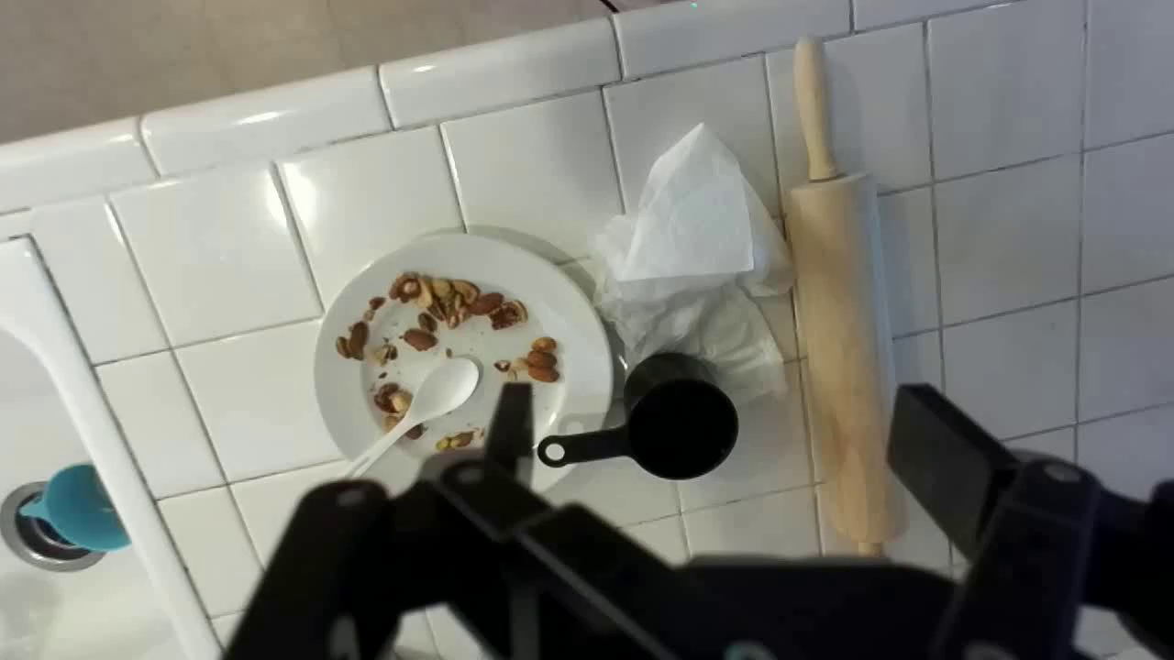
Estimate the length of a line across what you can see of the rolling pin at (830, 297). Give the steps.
Real span ≈ 5.7 cm
Opposite edges: (795, 302), (882, 292)
Apparent span = √((882 − 795)² + (302 − 292)²) = 88 px
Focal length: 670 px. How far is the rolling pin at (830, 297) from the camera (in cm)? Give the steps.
Depth = focal length × real span / apparent span = 670 × 5.7 / 88 = 43.4 cm
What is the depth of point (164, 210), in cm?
44.7
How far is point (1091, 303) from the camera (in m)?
0.524
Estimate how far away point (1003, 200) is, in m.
0.493
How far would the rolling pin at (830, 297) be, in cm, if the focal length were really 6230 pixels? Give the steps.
Depth = focal length × real span / apparent span = 6230 × 5.7 / 88 = 403.5 cm
